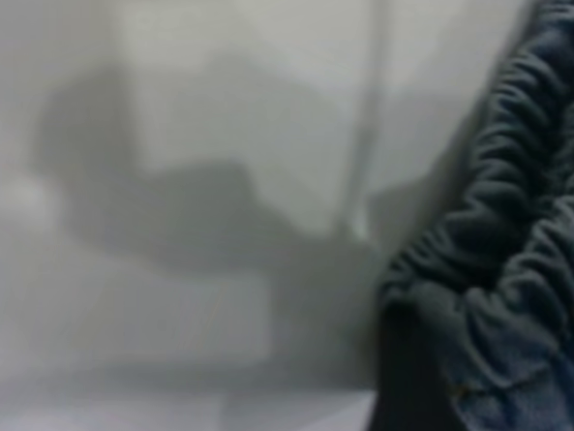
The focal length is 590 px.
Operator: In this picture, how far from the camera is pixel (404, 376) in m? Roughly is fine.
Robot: 0.10 metres.
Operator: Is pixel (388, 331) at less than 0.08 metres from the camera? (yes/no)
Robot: No.
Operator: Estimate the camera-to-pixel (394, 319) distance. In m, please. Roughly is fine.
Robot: 0.12 metres.
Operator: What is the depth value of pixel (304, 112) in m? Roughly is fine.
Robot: 0.11 metres.
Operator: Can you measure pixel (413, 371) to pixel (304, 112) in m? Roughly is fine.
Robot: 0.05 metres.
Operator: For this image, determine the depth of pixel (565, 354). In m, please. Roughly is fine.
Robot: 0.11 metres.
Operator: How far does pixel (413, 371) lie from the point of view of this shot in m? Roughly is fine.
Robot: 0.10 metres.
